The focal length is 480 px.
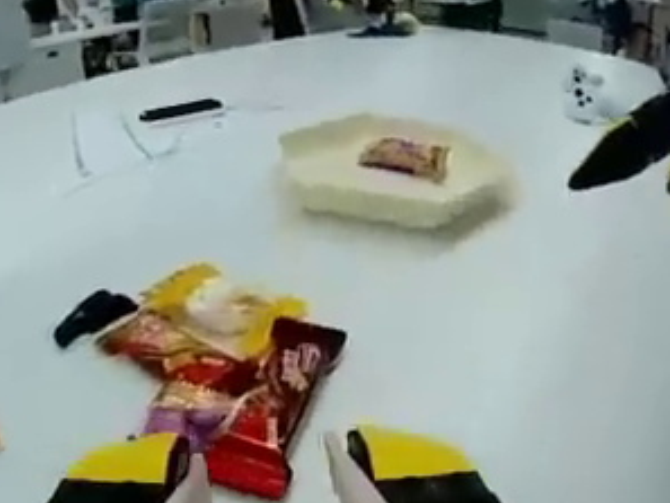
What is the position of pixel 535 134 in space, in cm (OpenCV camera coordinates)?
(27.0, -14.7, 57.9)

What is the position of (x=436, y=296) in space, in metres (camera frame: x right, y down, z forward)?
(0.061, 0.027, 0.282)

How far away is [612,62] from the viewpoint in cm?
137.7

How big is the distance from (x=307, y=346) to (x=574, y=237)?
0.787 feet

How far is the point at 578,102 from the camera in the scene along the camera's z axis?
0.64 metres

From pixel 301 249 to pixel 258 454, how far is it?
0.17 metres

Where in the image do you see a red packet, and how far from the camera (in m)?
(278, 400), 0.196 m

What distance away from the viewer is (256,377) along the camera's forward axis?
20.9cm

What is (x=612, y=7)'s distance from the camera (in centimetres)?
404.5

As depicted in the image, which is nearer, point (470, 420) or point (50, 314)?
point (470, 420)

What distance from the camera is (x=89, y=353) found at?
22.6cm

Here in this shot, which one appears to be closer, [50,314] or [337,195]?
[50,314]

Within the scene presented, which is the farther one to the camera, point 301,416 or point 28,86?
point 28,86

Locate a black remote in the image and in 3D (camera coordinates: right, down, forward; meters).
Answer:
(179, 109), at (-0.209, -0.193, 0.604)

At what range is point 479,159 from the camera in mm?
434

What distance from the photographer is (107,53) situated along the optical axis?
109.59 inches

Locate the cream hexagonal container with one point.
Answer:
(316,179)

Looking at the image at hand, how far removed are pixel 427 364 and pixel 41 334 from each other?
21.3 centimetres

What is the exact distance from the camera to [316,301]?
0.910 feet

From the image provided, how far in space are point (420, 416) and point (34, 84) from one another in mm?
2818
